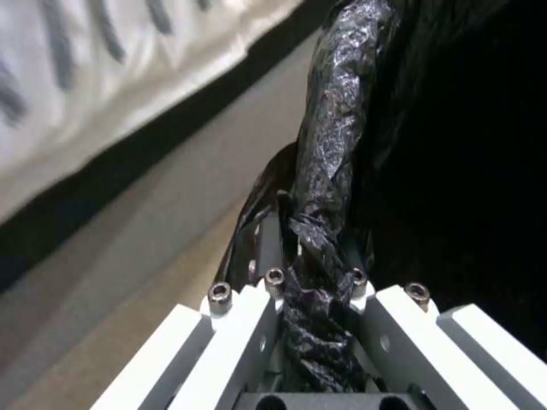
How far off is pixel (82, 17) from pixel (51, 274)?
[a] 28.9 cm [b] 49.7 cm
[a] 28.9 cm

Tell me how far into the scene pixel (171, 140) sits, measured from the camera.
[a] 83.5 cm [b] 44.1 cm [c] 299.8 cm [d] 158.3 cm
[b] 44.1 cm

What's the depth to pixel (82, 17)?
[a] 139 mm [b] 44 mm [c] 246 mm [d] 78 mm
[c] 246 mm

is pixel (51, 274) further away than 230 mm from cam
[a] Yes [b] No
[a] Yes

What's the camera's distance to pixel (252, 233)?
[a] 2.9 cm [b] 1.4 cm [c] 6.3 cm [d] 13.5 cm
[d] 13.5 cm

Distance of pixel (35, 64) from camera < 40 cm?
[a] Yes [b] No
[a] Yes

